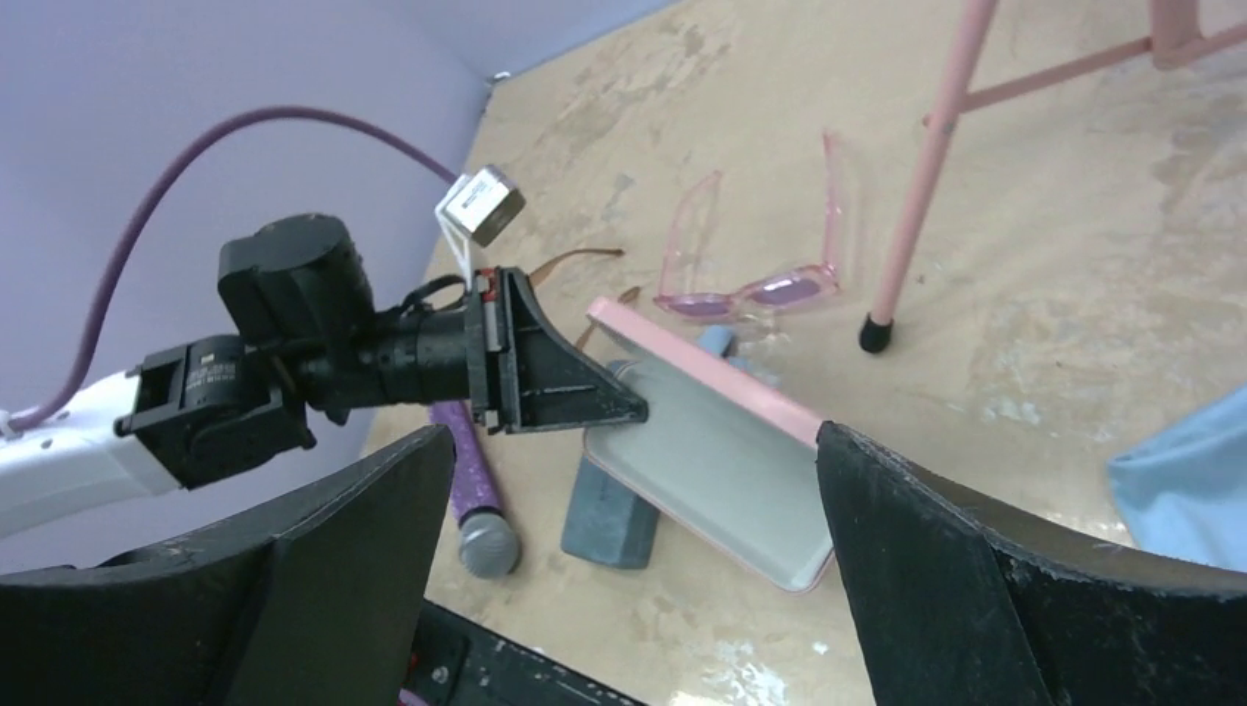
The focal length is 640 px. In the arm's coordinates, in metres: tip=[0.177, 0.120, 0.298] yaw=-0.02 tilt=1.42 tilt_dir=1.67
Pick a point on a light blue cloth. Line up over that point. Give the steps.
Light blue cloth: at (1180, 478)
Going straight down, the gripper lands at: (971, 635)
Error right in the picture ≈ 0.112 m
Error up in the picture ≈ 0.055 m
Picture right, in the arm's axes = (cos(yaw), sin(yaw)) = (cos(-0.02), sin(-0.02)) = (1.000, -0.020)
Picture up, in the arm's axes = (-sin(yaw), cos(yaw)) = (0.020, 1.000)
Move = error right × picture right + error up × picture up = 0.112 × (1.000, -0.020) + 0.055 × (0.020, 1.000) = (0.113, 0.053) m
Goal = tip + move = (0.177, 0.120) + (0.113, 0.053) = (0.290, 0.173) m
Distance to move = √(0.113² + 0.053²) = 0.125 m
Lined up to begin with (within 0.02 m)? 0.125 ≥ 0.02, so no
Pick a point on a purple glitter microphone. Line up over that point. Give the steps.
Purple glitter microphone: at (487, 540)
Going straight down, the gripper lands at: (971, 635)
Error right in the picture ≈ -0.349 m
Error up in the picture ≈ 0.107 m
Picture right, in the arm's axes = (cos(yaw), sin(yaw)) = (cos(-0.02), sin(-0.02)) = (1.000, -0.020)
Picture up, in the arm's axes = (-sin(yaw), cos(yaw)) = (0.020, 1.000)
Move = error right × picture right + error up × picture up = -0.349 × (1.000, -0.020) + 0.107 × (0.020, 1.000) = (-0.347, 0.114) m
Goal = tip + move = (0.177, 0.120) + (-0.347, 0.114) = (-0.170, 0.234) m
Distance to move = √((-0.347)² + 0.114²) = 0.365 m
Lined up to begin with (within 0.02 m)? 0.365 ≥ 0.02, so no
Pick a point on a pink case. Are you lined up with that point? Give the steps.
Pink case: at (725, 474)
Going straight down, the gripper lands at: (971, 635)
Error right in the picture ≈ -0.093 m
Error up in the picture ≈ 0.090 m
Picture right, in the arm's axes = (cos(yaw), sin(yaw)) = (cos(-0.02), sin(-0.02)) = (1.000, -0.020)
Picture up, in the arm's axes = (-sin(yaw), cos(yaw)) = (0.020, 1.000)
Move = error right × picture right + error up × picture up = -0.093 × (1.000, -0.020) + 0.090 × (0.020, 1.000) = (-0.091, 0.092) m
Goal = tip + move = (0.177, 0.120) + (-0.091, 0.092) = (0.086, 0.212) m
Distance to move = √((-0.091)² + 0.092²) = 0.129 m
Lined up (within 0.02 m)? 0.129 ≥ 0.02, so no
